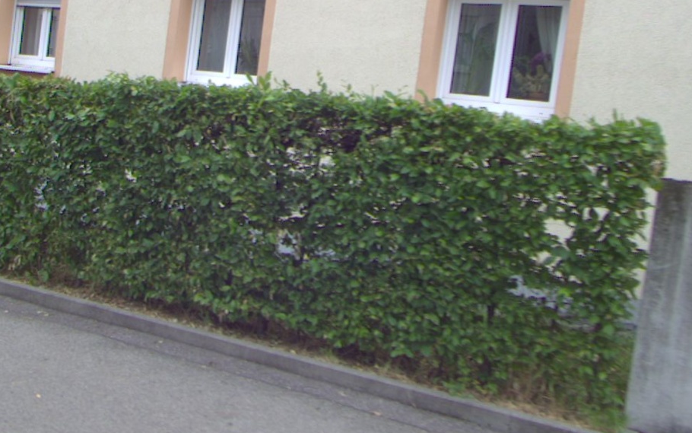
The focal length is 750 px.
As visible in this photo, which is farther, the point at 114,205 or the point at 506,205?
the point at 114,205

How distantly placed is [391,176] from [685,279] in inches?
61.1

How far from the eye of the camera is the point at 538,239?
4.07 metres

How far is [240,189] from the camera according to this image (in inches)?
187

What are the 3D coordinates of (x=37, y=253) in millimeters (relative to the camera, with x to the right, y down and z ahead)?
(-2413, 281, 5667)

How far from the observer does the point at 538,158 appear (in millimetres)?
4185

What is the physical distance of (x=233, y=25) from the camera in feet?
27.1

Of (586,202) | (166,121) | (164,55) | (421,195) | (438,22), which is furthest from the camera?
(164,55)

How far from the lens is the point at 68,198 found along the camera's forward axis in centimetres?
538

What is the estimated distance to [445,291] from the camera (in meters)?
4.30

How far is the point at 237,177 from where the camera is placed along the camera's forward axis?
477 centimetres

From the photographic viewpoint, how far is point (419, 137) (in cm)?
433

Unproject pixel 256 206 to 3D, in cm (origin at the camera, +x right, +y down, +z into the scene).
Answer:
(-57, -6, 473)

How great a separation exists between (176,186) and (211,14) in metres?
4.27

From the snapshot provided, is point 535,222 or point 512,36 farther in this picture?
point 512,36

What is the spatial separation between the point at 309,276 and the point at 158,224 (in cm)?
122

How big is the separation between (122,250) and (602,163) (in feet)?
10.6

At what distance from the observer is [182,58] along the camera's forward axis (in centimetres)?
839

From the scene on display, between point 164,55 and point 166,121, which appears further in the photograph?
point 164,55

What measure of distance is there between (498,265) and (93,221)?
2.92 meters

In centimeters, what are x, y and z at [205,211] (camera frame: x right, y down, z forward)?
(-92, -3, 484)

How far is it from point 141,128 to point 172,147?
251 mm

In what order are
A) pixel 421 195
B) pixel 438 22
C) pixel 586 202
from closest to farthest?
pixel 586 202
pixel 421 195
pixel 438 22
